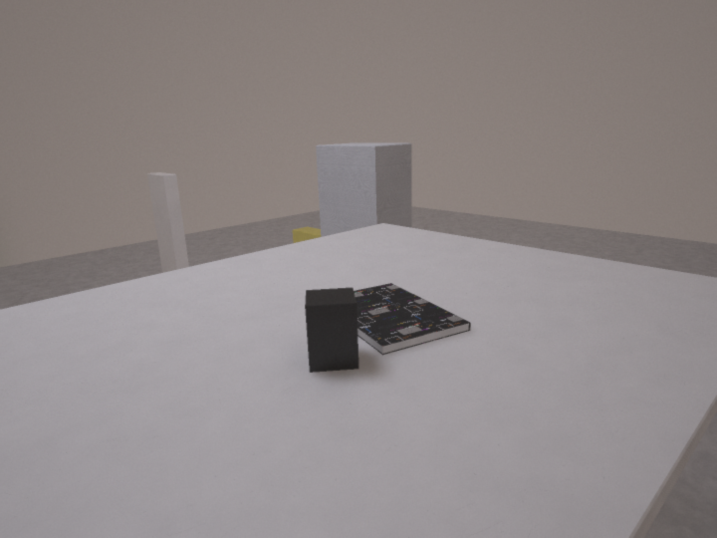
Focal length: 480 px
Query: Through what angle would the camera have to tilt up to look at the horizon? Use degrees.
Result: 17°
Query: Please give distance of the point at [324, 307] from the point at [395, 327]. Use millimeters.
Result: 168 mm
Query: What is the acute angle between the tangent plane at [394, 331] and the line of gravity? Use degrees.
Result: 90°
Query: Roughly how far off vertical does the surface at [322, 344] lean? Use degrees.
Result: 0°
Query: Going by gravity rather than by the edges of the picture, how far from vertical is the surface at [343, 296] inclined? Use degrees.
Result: 90°
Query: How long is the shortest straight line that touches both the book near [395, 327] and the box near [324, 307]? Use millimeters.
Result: 24 mm
